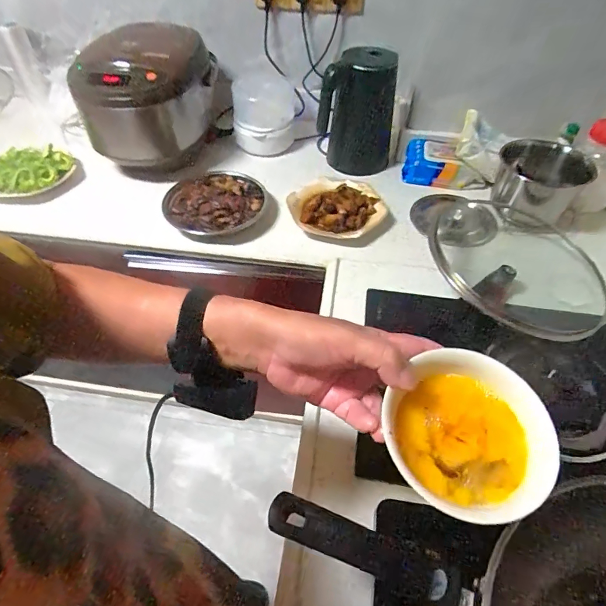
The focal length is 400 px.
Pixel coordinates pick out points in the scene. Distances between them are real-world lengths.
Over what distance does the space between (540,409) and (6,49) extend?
150.0 cm

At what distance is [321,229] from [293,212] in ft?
0.26

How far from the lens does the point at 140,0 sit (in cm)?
114.5

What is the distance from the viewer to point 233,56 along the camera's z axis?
3.701 ft

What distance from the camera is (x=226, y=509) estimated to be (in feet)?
3.83

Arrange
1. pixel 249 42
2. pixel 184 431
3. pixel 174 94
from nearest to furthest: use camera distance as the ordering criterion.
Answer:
1. pixel 174 94
2. pixel 249 42
3. pixel 184 431

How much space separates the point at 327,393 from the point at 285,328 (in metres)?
0.06

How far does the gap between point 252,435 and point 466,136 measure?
3.554ft

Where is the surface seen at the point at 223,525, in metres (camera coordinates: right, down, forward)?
(-0.224, 0.625, 1.132)

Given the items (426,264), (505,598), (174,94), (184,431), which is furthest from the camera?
(184,431)

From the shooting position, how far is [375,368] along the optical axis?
26.9cm

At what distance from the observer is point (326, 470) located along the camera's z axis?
1.771 feet

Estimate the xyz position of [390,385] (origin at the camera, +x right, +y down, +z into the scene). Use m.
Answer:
(0.059, 0.055, 0.272)

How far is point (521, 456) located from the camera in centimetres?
26.6

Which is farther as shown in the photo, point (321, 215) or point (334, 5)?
point (334, 5)

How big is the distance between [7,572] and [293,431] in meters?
1.23

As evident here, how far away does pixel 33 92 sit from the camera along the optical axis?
119.3cm

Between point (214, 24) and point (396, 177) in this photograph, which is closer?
point (396, 177)

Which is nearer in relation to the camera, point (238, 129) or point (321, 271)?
point (321, 271)

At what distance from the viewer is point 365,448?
1.755 ft

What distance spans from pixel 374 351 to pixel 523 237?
74.4 centimetres

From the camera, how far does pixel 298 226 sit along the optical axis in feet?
2.74

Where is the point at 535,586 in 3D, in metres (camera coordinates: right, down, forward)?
(0.230, 0.282, 0.400)
